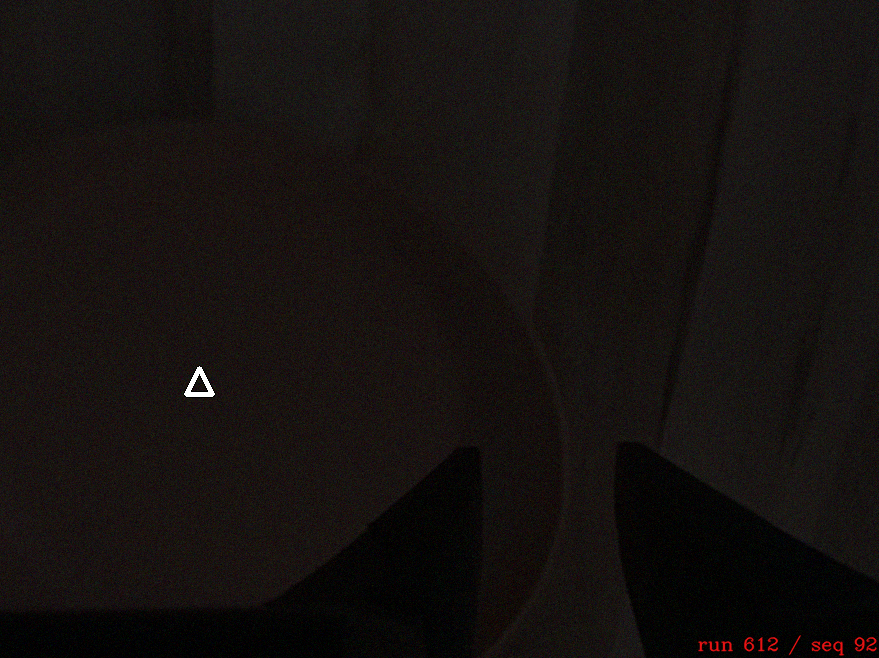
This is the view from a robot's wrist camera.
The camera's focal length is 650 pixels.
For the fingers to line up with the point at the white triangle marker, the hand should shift 9.9 centimeters left.
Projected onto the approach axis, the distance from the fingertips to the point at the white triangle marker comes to 8.6 centimeters.
